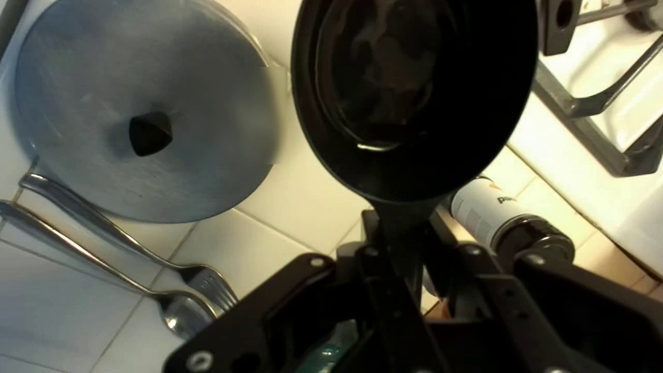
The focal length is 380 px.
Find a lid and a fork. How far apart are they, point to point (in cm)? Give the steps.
Lid: at (150, 98), depth ≈ 22.7 cm
Fork: at (116, 233), depth ≈ 28.3 cm
Gap in the image plane ≈ 10.2 cm
Depth gap = 28.3 - 22.7 = 5.6 cm
Total distance = √(gap in the image plane² + depth gap²) = √(10.2² + 5.6²) = 11.6 cm
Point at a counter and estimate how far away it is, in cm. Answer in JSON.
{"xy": [296, 207], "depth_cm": 31.0}
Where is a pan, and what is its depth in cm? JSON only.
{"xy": [414, 165], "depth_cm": 16.7}
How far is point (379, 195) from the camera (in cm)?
15.0
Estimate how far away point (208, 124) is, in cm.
24.1
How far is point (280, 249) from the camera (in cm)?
32.6
